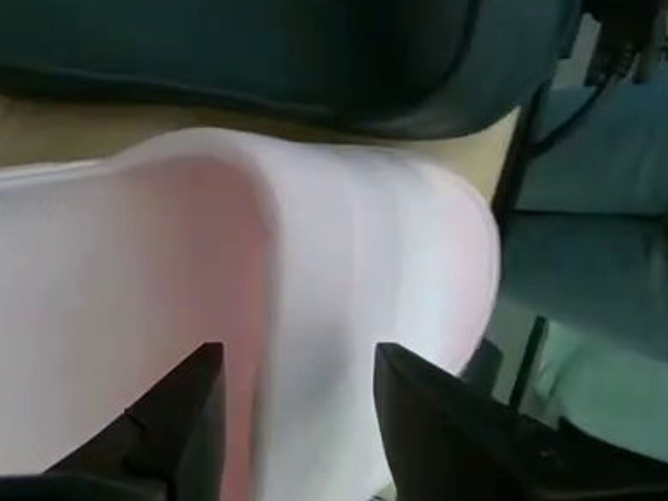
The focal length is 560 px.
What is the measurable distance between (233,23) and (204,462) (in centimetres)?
9.8

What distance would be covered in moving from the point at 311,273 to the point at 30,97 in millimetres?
71

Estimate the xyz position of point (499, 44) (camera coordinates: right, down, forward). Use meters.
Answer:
(0.041, -0.052, 0.151)

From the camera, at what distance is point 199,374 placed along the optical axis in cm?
8.7

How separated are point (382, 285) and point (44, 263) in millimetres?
78

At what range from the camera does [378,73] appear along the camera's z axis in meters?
0.15

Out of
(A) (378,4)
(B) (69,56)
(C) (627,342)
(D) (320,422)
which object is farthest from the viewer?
(C) (627,342)

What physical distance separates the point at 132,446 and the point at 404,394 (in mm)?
46

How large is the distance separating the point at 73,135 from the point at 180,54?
0.104ft

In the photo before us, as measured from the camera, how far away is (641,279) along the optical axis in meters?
0.71

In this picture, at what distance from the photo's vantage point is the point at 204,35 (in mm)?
123

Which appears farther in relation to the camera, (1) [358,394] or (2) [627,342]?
(2) [627,342]

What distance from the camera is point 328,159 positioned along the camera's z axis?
0.415 feet

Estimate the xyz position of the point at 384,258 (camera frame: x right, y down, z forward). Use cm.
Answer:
(1.1, 0.2, 13.7)

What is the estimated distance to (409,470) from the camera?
0.09 metres

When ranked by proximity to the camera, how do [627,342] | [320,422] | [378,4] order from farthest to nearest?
1. [627,342]
2. [378,4]
3. [320,422]

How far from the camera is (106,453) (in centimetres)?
6.0

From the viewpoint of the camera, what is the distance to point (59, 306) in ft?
0.39

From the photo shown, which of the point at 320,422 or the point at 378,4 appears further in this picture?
the point at 378,4

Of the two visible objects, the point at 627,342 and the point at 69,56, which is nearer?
the point at 69,56

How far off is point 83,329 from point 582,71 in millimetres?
235

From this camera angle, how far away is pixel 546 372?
6.987ft

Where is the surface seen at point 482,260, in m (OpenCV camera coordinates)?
(0.045, 0.003, 0.184)
